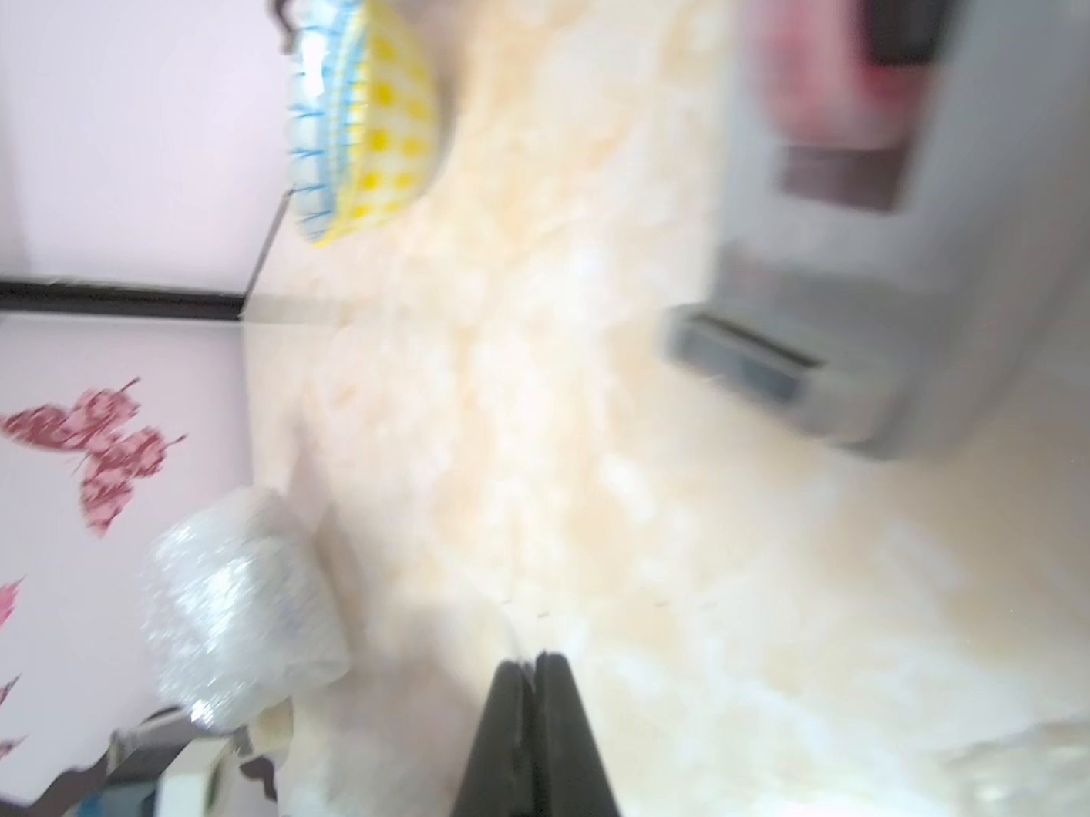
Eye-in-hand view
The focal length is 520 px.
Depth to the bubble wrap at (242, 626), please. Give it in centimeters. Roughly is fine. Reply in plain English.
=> The bubble wrap at (242, 626) has a depth from the camera of 38 centimeters.
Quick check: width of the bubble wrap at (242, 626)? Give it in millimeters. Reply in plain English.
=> In reality, the bubble wrap at (242, 626) is 143 millimeters wide.
